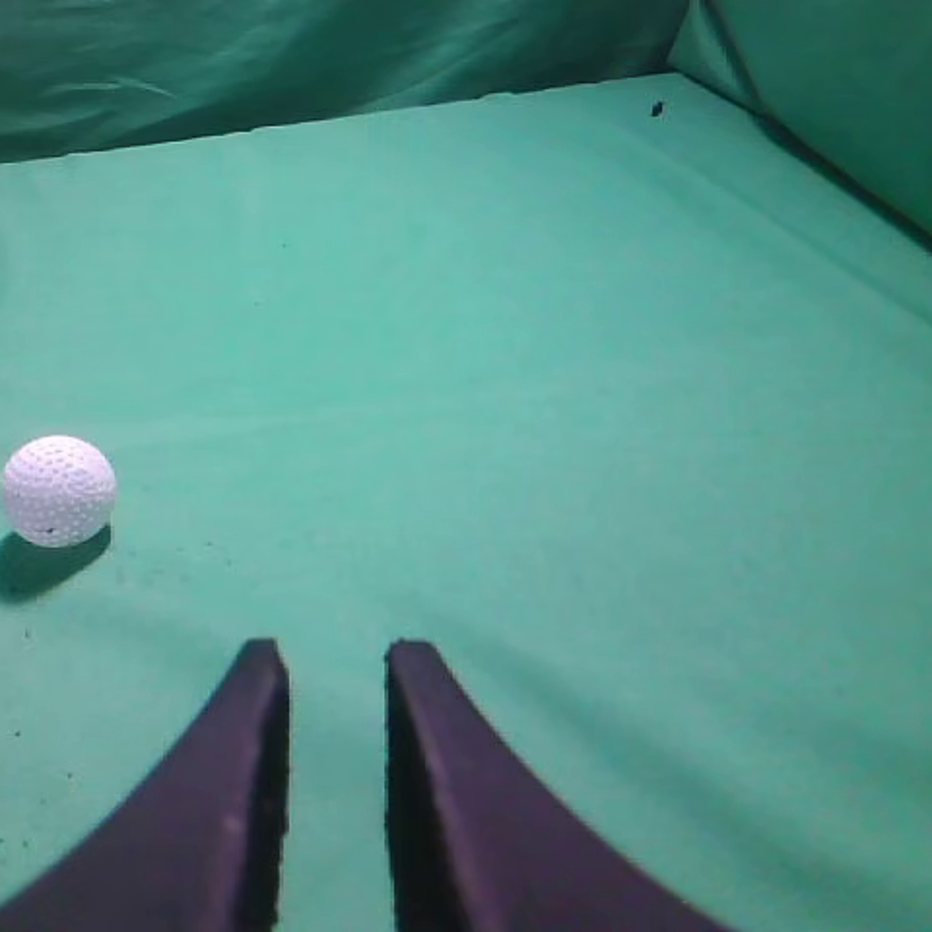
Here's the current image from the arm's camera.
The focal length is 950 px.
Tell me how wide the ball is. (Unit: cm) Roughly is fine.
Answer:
4
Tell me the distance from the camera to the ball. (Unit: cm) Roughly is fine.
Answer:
32
